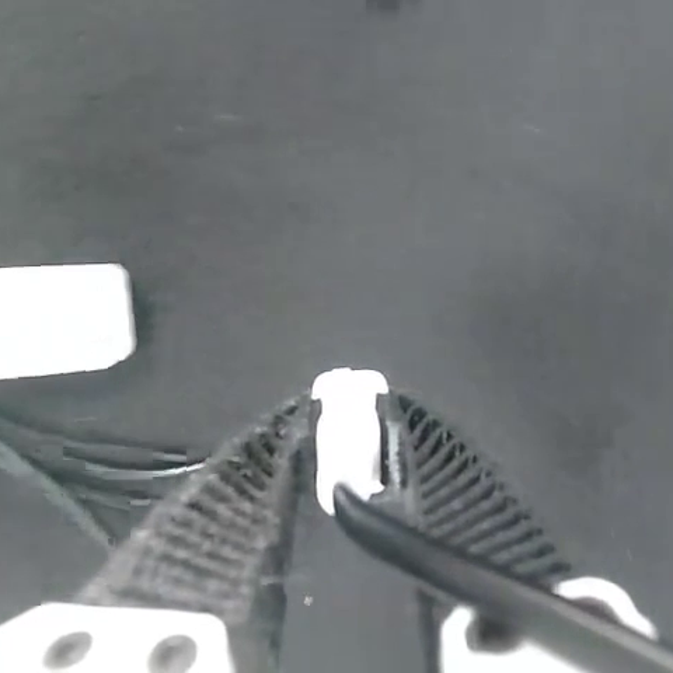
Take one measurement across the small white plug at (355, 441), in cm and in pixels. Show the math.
Actual span ≈ 1.2 cm
Opposite edges: (316, 441), (382, 441)
Span in the image = 382 - 316 = 66 px
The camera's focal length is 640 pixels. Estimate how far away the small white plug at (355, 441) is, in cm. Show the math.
Distance = focal length * actual span / span in the image = 640 * 1.2 / 66 = 11.6 cm
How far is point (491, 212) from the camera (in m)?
0.23
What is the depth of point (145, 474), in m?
0.21
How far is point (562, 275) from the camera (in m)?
0.23
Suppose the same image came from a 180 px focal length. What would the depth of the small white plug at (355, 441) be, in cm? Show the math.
Distance = focal length * actual span / span in the image = 180 * 1.2 / 66 = 3.3 cm
